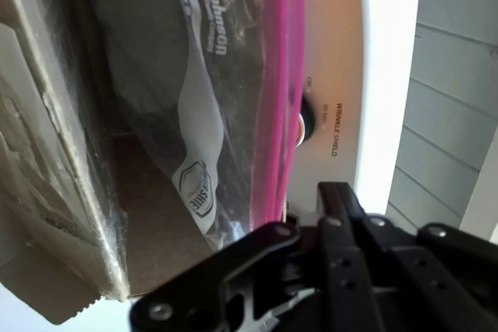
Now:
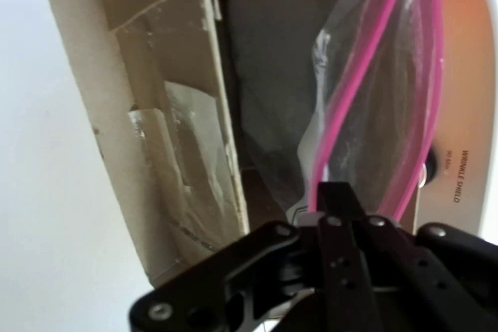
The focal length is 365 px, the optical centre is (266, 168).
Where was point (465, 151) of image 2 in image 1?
[340, 104]
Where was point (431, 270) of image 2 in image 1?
on the gripper
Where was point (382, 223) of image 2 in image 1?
on the gripper
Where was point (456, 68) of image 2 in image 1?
[327, 17]
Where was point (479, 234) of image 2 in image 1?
[356, 185]
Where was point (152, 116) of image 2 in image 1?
out of view
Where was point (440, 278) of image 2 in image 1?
on the gripper
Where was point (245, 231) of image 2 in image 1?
[91, 200]
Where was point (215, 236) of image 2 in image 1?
[59, 210]
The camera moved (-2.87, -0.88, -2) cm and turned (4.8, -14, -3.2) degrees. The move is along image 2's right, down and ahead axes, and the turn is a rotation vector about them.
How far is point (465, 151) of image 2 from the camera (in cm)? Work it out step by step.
Match in image 1: (340, 104)
Lens distortion: small
Without the rotation = (340, 104) rotated by (-4.8, 14, 3.2) degrees = (441, 138)
Parallax in x = 441 - 465 = -24 px
Pixels from centre = 441 - 266 = 175 px
Depth = (focal length * move right - pixels from centre * move ahead) / parallax = (365 * (-2.87) - 175 * (-2)) / (-24) = (-1047.55 - (-350)) / (-24) = -697.55 / (-24) = 29.1 cm
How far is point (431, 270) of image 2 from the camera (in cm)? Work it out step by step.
Match in image 1: it moves with the camera, so can't triangulate
Depth ≈ 9.4 cm
